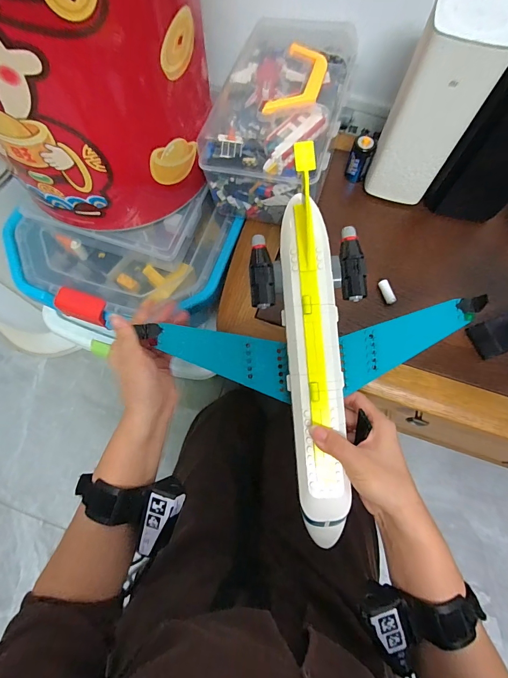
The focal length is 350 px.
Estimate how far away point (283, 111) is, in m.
0.426
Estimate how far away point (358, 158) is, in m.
0.501
